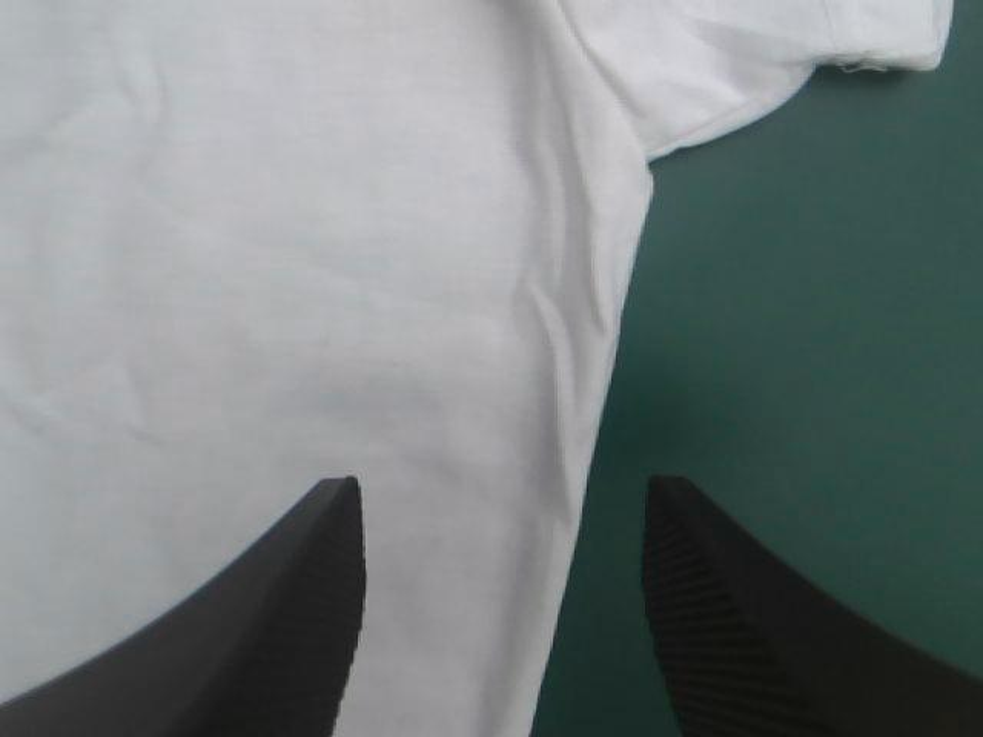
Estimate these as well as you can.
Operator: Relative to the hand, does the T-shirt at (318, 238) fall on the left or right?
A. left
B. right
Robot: A.
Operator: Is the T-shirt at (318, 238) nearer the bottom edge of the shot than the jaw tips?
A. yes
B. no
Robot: B.
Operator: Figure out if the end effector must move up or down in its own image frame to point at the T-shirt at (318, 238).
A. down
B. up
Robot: B.
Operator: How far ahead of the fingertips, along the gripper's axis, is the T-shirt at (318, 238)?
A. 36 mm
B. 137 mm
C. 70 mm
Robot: C.
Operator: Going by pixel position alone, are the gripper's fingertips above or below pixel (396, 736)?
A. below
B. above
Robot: B.
